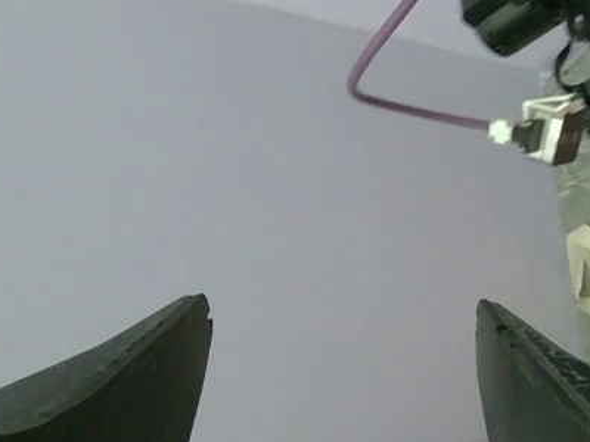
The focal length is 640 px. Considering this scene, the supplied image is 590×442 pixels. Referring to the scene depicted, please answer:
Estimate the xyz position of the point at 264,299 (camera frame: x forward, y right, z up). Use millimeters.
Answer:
(706, -31, -87)

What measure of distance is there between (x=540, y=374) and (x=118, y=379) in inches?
2.52

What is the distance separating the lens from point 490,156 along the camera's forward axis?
86.8 centimetres

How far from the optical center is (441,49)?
92.4 centimetres

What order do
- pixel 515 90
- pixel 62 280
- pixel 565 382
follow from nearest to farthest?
1. pixel 565 382
2. pixel 62 280
3. pixel 515 90

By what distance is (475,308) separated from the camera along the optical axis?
2.507ft

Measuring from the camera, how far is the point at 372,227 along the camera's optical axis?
0.776 meters

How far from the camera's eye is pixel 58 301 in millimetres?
649

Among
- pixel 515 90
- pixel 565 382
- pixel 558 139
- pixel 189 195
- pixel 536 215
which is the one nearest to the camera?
pixel 565 382

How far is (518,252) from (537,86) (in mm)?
295

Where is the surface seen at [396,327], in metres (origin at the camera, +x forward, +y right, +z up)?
(0.732, 0.119, -0.125)

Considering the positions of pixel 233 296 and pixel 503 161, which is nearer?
pixel 233 296

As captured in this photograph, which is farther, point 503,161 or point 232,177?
point 503,161

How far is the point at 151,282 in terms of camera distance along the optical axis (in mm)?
681

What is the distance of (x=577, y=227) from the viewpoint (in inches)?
31.85

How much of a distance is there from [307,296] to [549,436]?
2.091ft

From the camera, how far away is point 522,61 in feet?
3.099

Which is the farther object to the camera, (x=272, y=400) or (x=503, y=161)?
(x=503, y=161)

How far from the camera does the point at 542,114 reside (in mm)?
439

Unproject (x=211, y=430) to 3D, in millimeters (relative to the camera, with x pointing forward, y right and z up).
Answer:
(643, -82, -210)

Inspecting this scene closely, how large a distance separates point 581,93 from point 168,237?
45.7cm

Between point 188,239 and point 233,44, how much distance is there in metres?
0.272

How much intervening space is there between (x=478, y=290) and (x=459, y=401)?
5.61 inches
